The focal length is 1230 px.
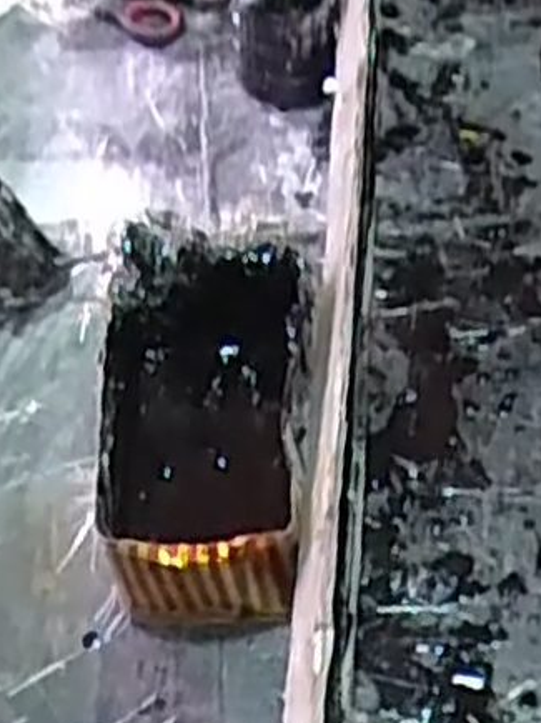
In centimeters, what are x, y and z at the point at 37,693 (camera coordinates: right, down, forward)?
(-11.7, 16.8, 62.1)

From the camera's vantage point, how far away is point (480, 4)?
0.941 m

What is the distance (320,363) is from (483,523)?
0.124 metres

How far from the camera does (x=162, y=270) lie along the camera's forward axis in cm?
64.8

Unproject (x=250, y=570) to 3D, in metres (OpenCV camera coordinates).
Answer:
(-0.009, 0.100, 0.588)

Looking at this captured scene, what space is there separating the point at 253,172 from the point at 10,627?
1.163ft

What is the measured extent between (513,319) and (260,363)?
16.1cm

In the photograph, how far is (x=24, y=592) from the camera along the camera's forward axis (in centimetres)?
65.4

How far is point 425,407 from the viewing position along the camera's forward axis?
2.342 ft

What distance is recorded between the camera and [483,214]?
800mm

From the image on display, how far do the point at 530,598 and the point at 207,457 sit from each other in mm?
190

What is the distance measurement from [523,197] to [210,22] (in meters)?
0.285

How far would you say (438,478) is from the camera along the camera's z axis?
0.680m

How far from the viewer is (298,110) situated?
34.36 inches

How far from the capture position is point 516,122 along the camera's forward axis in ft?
2.812

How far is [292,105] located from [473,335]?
0.234 m

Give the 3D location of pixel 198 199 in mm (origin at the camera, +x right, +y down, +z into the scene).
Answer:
(-47, -107, 830)

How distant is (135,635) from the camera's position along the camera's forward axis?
0.634 metres
